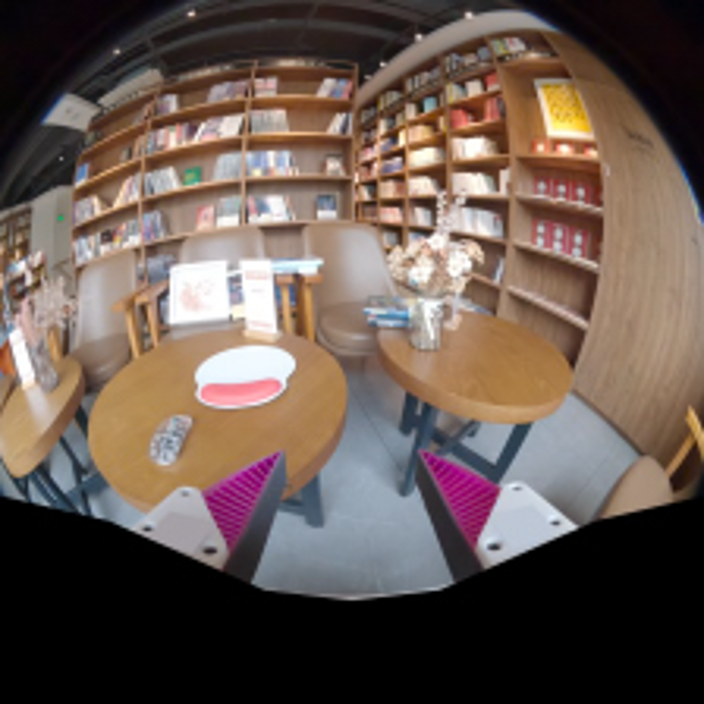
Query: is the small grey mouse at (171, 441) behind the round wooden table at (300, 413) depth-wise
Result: No.
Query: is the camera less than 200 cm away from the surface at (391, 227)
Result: No.
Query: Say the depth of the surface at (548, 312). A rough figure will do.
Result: 176 cm.
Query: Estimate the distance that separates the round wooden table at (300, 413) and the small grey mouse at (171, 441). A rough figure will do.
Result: 23 cm.
